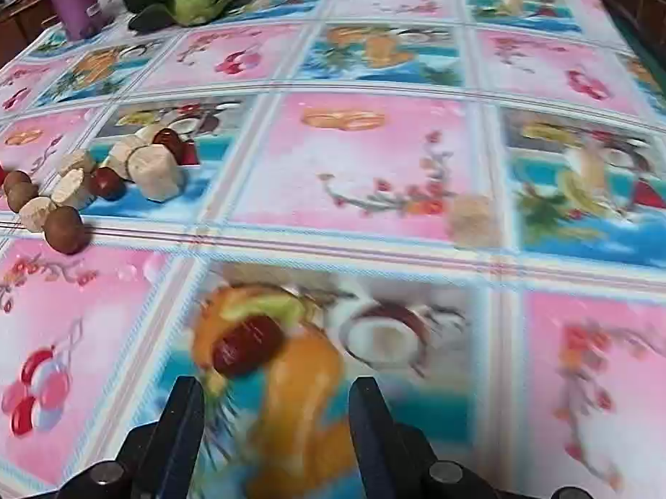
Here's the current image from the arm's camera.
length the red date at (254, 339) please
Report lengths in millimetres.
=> 32 mm
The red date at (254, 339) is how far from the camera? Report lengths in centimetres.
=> 17.8 cm
